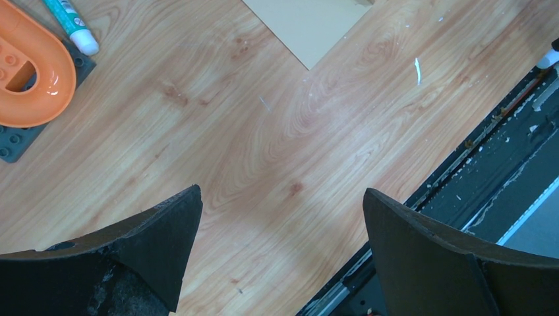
whats the distance gripper tips -> the green glue stick
A) 172 mm B) 274 mm C) 437 mm D) 107 mm
-> B)
How far apart sideways are the gripper tips and the dark grey studded baseplate, and in what direction?
A) left 255 mm B) right 255 mm
-> A)
Suppose you drive the end effector forward by 300 mm. Would you still come up short of the oval orange toy track?
A) Yes B) No
-> B)
Would the dark grey studded baseplate remain out ahead of the end effector after it moves 71 mm forward?
A) No B) Yes
-> B)
Tell me the sideways distance I'd have to cover to line up with the oval orange toy track.
A) right 226 mm B) left 226 mm
-> B)
